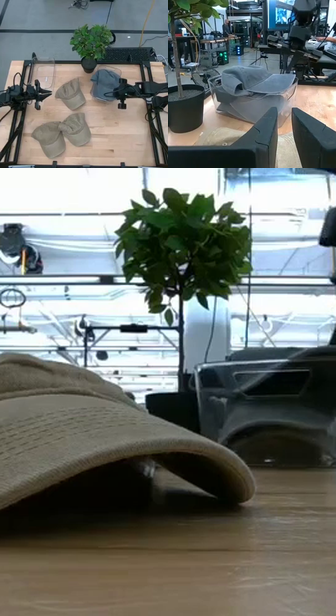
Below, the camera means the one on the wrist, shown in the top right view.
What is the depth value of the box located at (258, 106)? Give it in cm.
Roughly 38 cm.
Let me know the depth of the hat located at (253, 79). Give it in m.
It's about 0.44 m away.
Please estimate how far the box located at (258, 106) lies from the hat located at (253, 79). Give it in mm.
94 mm
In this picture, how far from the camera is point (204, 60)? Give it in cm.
Depth: 375 cm.
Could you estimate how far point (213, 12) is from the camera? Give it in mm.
Approximately 373 mm.
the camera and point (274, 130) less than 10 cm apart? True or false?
true
